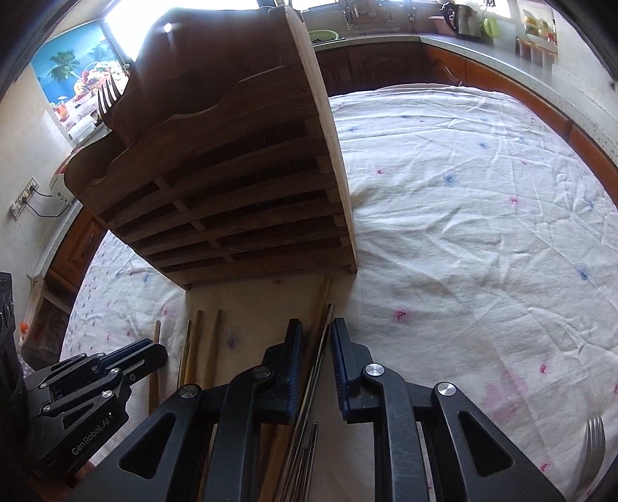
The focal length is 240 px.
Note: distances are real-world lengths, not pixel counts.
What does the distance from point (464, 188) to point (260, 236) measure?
0.511 feet

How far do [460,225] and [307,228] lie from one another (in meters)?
0.105

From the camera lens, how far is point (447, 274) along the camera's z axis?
0.123 metres

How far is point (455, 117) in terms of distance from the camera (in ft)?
0.691

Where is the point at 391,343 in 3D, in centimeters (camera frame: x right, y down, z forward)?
(4.0, 4.0, 11.4)

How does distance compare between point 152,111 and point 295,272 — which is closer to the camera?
point 152,111

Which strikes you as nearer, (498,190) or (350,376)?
(350,376)

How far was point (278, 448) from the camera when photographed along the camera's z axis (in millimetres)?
96

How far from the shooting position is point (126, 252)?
24.5 cm

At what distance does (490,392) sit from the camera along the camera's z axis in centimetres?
8.2

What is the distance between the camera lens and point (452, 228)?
138 millimetres

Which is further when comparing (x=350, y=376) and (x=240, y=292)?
(x=240, y=292)

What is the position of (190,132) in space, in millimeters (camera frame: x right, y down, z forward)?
(-44, -48, 67)

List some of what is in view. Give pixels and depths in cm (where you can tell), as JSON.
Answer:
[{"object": "fork", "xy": [592, 451]}, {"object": "metal chopstick", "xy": [326, 321]}, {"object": "wooden chopstick", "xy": [326, 287], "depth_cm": 14.1}, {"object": "slatted wooden utensil holder", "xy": [231, 192], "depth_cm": 9.4}]

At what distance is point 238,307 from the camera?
0.493 feet

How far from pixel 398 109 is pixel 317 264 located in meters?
0.249

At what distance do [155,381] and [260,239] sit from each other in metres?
0.137

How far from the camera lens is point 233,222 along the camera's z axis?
11.0cm
